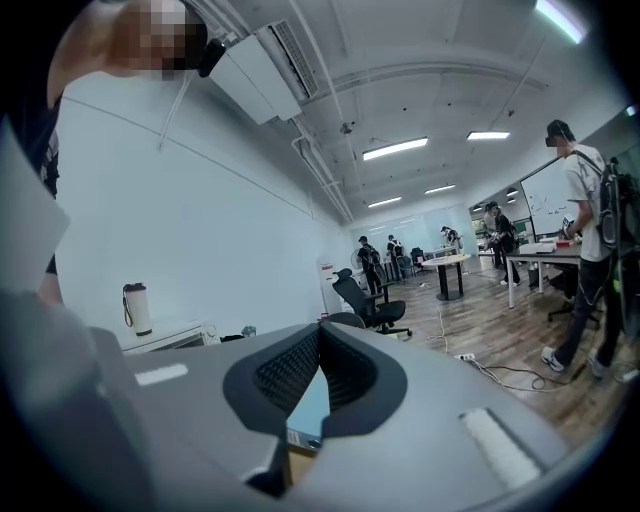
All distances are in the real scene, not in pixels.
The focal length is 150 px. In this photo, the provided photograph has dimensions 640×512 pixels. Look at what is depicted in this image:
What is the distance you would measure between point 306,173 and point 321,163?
1.165 meters

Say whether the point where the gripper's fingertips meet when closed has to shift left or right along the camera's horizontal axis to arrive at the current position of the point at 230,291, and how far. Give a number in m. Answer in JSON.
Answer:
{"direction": "left", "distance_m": 0.649}

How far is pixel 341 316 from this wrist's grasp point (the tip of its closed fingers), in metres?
1.395

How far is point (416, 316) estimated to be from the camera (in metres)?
2.181

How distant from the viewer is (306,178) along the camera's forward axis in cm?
328.4

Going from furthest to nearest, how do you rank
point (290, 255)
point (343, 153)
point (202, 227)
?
point (343, 153) > point (290, 255) > point (202, 227)

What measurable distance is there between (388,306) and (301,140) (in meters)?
2.597

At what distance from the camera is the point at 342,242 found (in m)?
5.288

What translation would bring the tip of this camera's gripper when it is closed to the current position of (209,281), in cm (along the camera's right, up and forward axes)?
(-71.5, -14.2, 73.5)

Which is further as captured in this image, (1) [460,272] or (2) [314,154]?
(1) [460,272]

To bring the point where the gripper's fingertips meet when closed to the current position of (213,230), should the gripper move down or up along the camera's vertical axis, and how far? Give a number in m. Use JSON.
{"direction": "up", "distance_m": 0.203}

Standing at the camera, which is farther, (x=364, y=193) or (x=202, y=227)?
(x=364, y=193)

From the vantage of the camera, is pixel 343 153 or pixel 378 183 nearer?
pixel 343 153

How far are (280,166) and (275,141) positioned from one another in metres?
0.523

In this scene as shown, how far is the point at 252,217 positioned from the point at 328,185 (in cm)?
215.5

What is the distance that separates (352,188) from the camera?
5289 millimetres

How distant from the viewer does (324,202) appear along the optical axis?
13.960ft

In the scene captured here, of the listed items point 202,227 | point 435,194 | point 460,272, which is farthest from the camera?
point 435,194

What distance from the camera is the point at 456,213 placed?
169.51 inches

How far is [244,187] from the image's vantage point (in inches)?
52.87

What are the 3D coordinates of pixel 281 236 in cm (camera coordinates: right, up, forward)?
(-49.1, 18.6, 183.4)

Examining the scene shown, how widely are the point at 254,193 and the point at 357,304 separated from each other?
180.0cm

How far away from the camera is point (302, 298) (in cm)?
196.4

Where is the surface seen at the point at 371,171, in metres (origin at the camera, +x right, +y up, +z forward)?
(1.604, 2.551, 4.366)

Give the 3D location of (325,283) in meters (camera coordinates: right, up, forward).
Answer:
(0.079, -0.575, 2.678)

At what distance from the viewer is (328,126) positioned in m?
2.465

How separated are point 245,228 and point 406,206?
17.503ft
